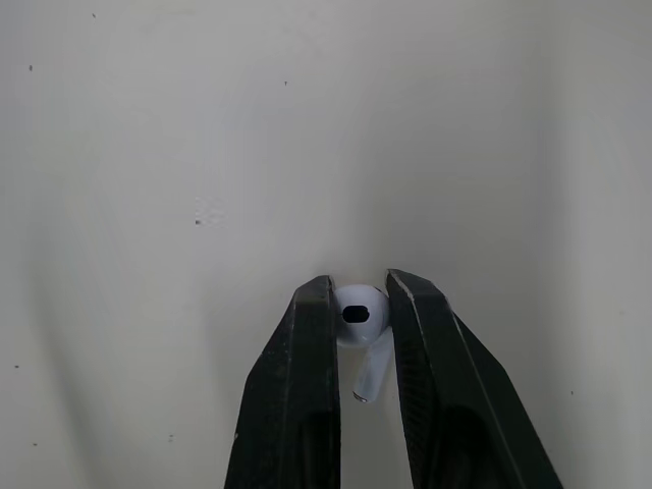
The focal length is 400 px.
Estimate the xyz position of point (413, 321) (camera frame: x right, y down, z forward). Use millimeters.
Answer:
(16, 14, 75)

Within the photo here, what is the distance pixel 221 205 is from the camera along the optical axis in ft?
0.327

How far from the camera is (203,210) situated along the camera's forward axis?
100mm

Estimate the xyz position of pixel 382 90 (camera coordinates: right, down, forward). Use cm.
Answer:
(1.3, -3.8, 9.6)

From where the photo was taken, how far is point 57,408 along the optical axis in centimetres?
10.7

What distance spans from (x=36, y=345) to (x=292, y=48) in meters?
0.102

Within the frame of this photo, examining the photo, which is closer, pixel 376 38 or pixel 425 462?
pixel 425 462

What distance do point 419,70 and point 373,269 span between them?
50 millimetres

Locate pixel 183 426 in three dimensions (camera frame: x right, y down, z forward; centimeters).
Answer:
(-3.9, 4.8, 10.6)

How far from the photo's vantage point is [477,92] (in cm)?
9.7

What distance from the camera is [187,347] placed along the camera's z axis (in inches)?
4.10

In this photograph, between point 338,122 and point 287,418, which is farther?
point 338,122

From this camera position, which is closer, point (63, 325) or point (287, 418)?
point (287, 418)

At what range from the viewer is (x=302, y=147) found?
9.8 cm

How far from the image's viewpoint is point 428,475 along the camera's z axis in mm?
69

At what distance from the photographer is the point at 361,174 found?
0.327 ft

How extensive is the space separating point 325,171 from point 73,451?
10.2 cm

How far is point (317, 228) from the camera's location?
10.2cm

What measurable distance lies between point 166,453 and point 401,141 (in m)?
0.104

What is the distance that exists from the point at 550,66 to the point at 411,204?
48 millimetres

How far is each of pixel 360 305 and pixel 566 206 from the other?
6.1 cm
